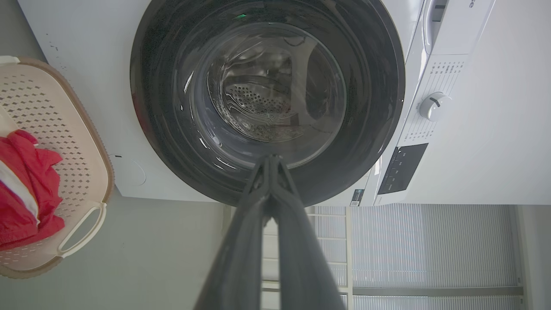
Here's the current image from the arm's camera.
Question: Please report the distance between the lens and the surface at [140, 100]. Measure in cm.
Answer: 39.2 centimeters

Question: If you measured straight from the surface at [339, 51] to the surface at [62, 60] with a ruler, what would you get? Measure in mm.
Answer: 547 millimeters

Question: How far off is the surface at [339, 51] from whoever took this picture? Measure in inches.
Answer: 14.1 inches

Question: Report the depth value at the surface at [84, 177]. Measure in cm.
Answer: 44.1 centimeters

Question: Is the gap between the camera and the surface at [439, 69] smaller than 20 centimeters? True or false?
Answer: false

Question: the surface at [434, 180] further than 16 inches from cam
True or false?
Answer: true

